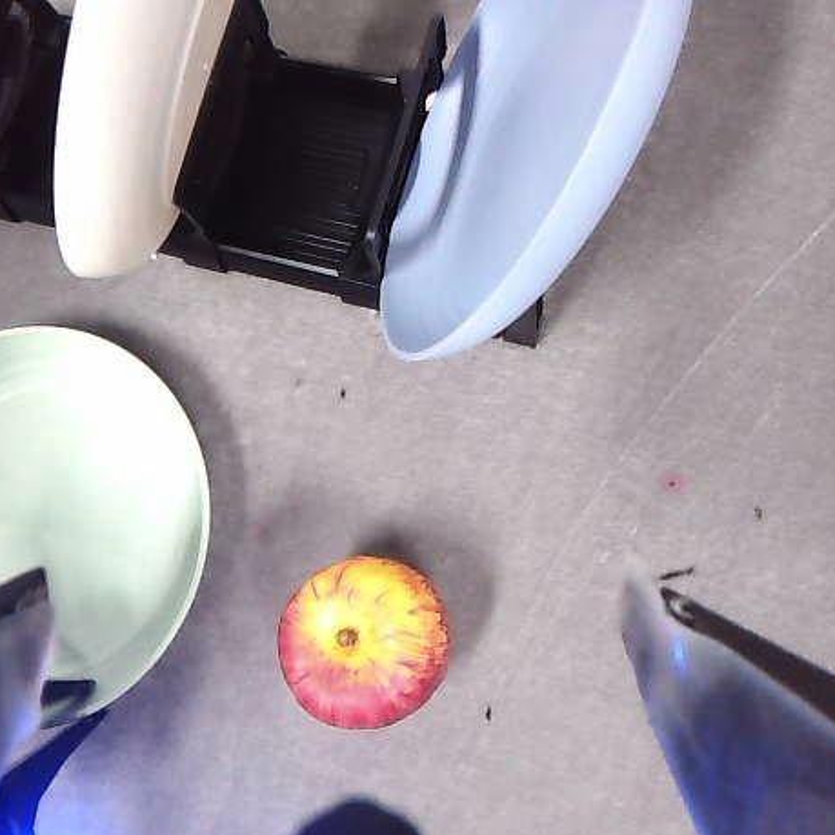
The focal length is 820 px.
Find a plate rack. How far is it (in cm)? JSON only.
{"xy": [297, 173], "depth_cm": 42.3}
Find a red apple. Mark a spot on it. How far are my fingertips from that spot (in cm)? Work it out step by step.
Where the fingertips would meet: pixel (344, 592), depth ≈ 13.4 cm
Red apple: pixel (366, 641), depth ≈ 32.8 cm
Ahead = object depth - fingertip depth = 32.8 - 13.4 = 19.4 cm
Right of the fingertips ≈ 0.9 cm
Down from the fingertips ≈ 5.7 cm
Distance = sqrt(ahead^2 + right^2 + down^2) = sqrt(19.4^2 + 0.9^2 + 5.7^2) = 20.2 cm
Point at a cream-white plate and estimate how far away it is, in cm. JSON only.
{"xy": [133, 128], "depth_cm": 27.7}
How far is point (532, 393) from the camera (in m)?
0.390
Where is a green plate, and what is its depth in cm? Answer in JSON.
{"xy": [24, 493], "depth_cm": 43.3}
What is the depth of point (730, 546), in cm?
36.2
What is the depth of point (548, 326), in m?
0.394
